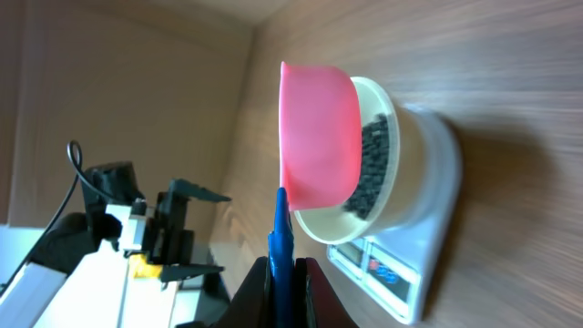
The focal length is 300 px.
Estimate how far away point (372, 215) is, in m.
0.239
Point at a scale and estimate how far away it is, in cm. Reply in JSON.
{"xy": [387, 260], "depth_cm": 31.9}
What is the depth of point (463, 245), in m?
0.272
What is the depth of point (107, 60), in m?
0.849
